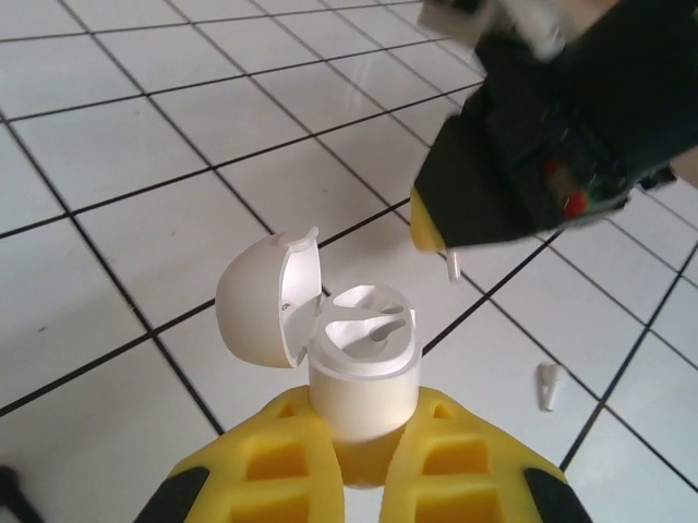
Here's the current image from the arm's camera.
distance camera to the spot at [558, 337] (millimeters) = 307
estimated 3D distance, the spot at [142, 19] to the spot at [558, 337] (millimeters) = 474
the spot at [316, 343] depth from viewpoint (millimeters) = 77
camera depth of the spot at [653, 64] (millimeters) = 125
